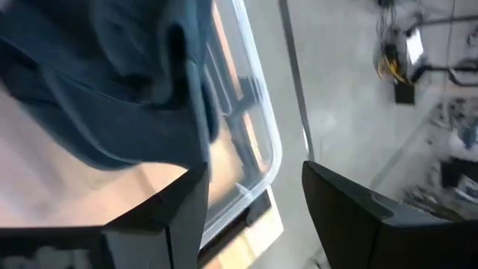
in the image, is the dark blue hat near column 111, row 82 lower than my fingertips no
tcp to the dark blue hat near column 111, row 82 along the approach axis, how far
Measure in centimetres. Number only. 12.9
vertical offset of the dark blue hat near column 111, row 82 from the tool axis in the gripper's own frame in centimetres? up: 2.3
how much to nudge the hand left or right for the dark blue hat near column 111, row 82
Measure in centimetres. left: 12.8
